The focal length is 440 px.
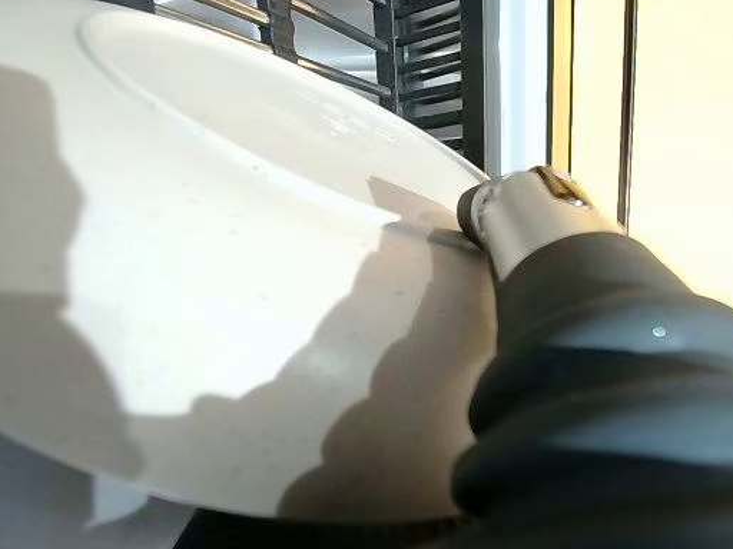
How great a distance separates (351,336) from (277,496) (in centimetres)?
2.7

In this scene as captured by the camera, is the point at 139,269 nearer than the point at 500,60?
Yes

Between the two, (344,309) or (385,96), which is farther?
(385,96)

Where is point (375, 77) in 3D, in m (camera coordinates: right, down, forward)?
(0.006, -0.137, 0.306)

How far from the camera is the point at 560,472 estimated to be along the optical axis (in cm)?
4.7

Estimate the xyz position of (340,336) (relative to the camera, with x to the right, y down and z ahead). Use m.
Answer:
(-0.005, 0.011, 0.075)

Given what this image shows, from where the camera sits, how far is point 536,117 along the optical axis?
0.27 meters

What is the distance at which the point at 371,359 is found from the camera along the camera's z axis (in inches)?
2.97

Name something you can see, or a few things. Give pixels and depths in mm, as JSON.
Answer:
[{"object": "plate", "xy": [145, 259], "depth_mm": 69}]

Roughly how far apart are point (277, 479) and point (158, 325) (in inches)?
1.14

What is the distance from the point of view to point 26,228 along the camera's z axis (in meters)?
0.07

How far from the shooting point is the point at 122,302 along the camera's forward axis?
0.07m

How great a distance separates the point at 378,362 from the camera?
0.08 meters

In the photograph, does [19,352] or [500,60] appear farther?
[500,60]

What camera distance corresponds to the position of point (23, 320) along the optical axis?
6.3cm

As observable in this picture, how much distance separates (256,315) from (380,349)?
0.02m

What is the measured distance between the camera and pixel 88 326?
0.06 meters

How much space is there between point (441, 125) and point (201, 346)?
27.3 cm
